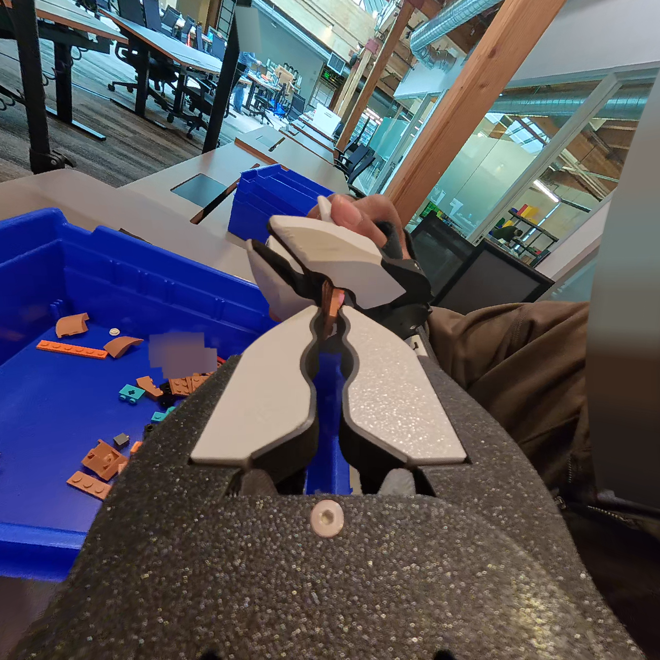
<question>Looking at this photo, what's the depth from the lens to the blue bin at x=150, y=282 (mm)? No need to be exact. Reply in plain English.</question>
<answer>Depth: 259mm.</answer>
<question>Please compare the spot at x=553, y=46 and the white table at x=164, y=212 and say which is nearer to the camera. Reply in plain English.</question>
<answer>The nearer one is the white table at x=164, y=212.</answer>
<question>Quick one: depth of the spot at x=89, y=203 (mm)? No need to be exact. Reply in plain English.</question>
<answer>It's 449mm away.</answer>
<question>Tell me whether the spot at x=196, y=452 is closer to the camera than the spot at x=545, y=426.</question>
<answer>Yes.</answer>
